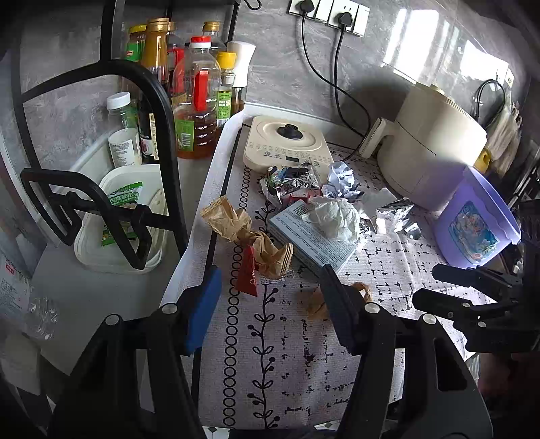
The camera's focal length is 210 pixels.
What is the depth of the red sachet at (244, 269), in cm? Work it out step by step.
Real size ≈ 4.4 cm
Opposite edges: (243, 249), (246, 293)
Apparent size = sqrt((246 - 243)^2 + (293 - 249)^2) = 44 px
Distance = focal length * real size / apparent size = 210 * 4.4 / 44 = 21.0 cm
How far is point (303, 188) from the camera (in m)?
0.292
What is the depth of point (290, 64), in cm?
38.3
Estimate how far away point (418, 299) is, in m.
0.126
